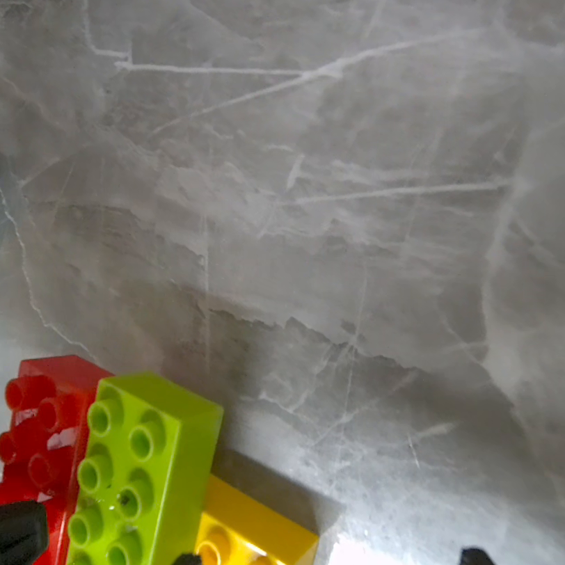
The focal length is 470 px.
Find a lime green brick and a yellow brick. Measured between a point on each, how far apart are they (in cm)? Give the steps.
Lime green brick: pixel (142, 474), depth ≈ 12.8 cm
Yellow brick: pixel (254, 546), depth ≈ 13.5 cm
Offset across the image ≈ 3.7 cm
Depth offset = 13.5 − 12.8 = 0.7 cm
Straight-line distance = √(offset across the image² + depth offset²) = √(3.7² + 0.7²) = 3.8 cm
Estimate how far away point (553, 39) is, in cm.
11.8
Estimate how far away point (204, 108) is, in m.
0.17
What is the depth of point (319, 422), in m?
0.15
